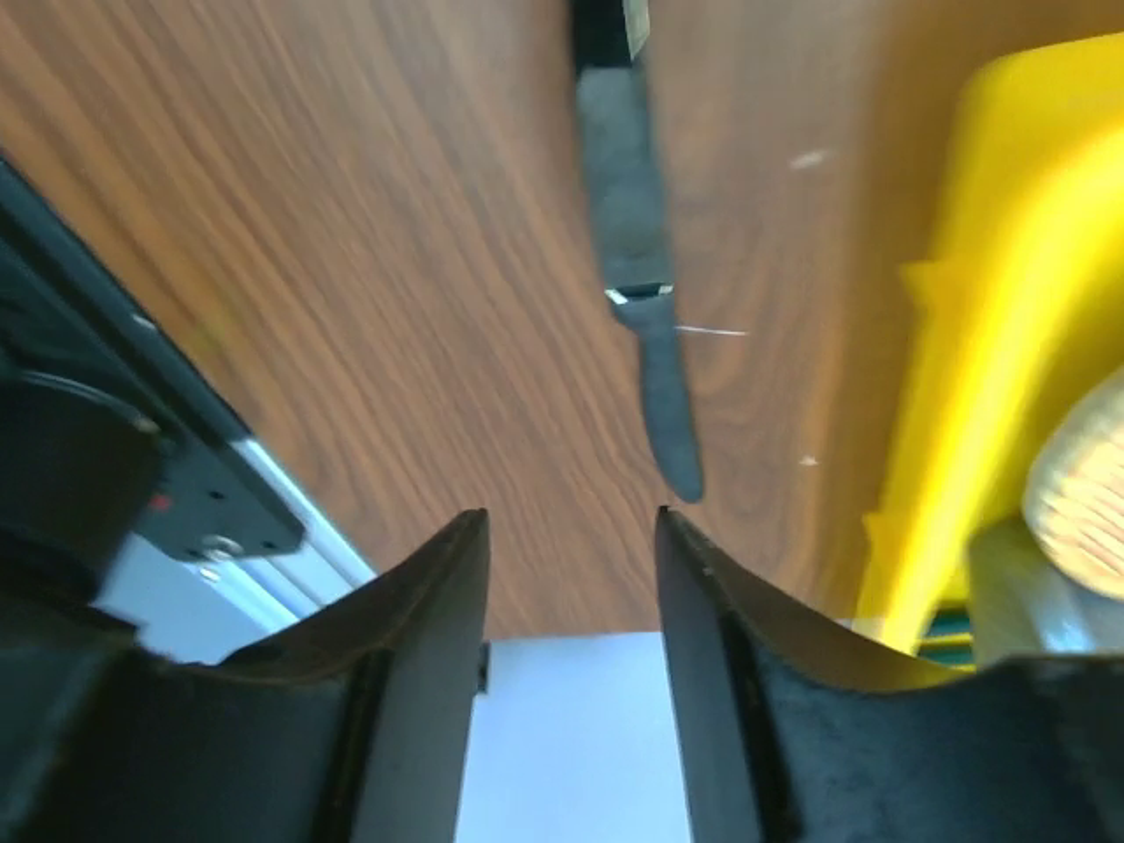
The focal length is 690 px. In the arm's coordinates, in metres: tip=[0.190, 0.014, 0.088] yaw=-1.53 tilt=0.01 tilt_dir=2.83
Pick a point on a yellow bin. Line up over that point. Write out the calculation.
Yellow bin: at (1021, 288)
Spot straight below the gripper: (573, 266)
Offset right in the picture ≈ 0.084 m
Offset up in the picture ≈ 0.045 m, ignoring height (the point only appears below the landing spot because of the viewpoint)
Picture right, in the arm's axes = (cos(yaw), sin(yaw)) = (cos(-1.53), sin(-1.53)) = (0.041, -0.999)
Picture up, in the arm's axes = (-sin(yaw), cos(yaw)) = (0.999, 0.041)
Move = offset right × picture right + offset up × picture up = 0.084 × (0.041, -0.999) + 0.045 × (0.999, 0.041) = (0.048, -0.082) m
New position = tip + move = (0.190, 0.014) + (0.048, -0.082) = (0.238, -0.068) m
Length of the move = √(0.048² + (-0.082)²) = 0.095 m
Lined up before the move (within 0.02 m)? 0.095 ≥ 0.02, so no
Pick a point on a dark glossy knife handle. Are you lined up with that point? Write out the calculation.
Dark glossy knife handle: at (650, 317)
Spot straight below the gripper: (573, 266)
Offset right in the picture ≈ 0.023 m
Offset up in the picture ≈ -0.017 m
Picture right, in the arm's axes = (cos(yaw), sin(yaw)) = (cos(-1.53), sin(-1.53)) = (0.041, -0.999)
Picture up, in the arm's axes = (-sin(yaw), cos(yaw)) = (0.999, 0.041)
Move = offset right × picture right + offset up × picture up = 0.023 × (0.041, -0.999) + (-0.017) × (0.999, 0.041) = (-0.016, -0.024) m
New position = tip + move = (0.190, 0.014) + (-0.016, -0.024) = (0.174, -0.010) m
Length of the move = √((-0.016)² + (-0.024)²) = 0.029 m
Lined up (within 0.02 m)? 0.029 ≥ 0.02, so no
